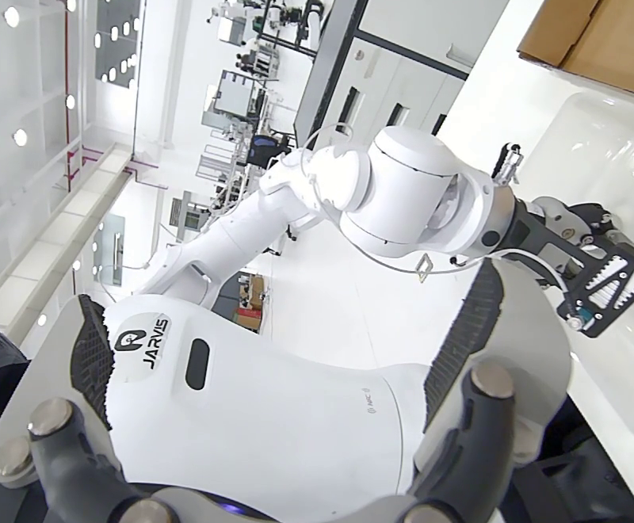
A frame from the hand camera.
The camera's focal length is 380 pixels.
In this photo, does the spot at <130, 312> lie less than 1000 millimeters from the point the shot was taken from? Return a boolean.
True

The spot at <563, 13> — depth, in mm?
About 528 millimeters

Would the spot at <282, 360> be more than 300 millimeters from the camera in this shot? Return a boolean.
True

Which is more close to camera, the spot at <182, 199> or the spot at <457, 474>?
The spot at <457, 474>

